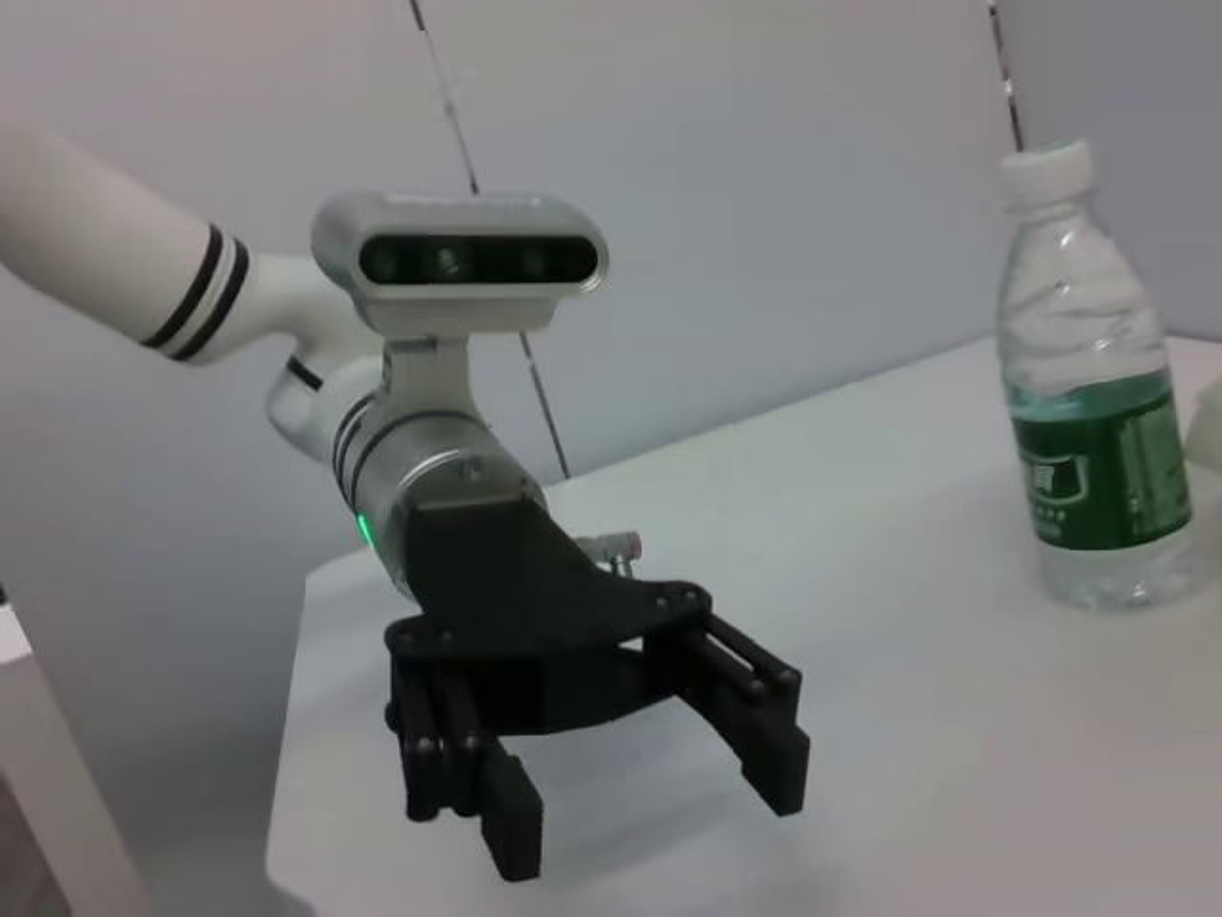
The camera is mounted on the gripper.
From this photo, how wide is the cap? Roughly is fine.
About 18 mm.
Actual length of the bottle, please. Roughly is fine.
It's about 174 mm long.
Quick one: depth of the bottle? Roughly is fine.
417 mm, roughly.
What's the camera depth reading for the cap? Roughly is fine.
About 410 mm from the camera.
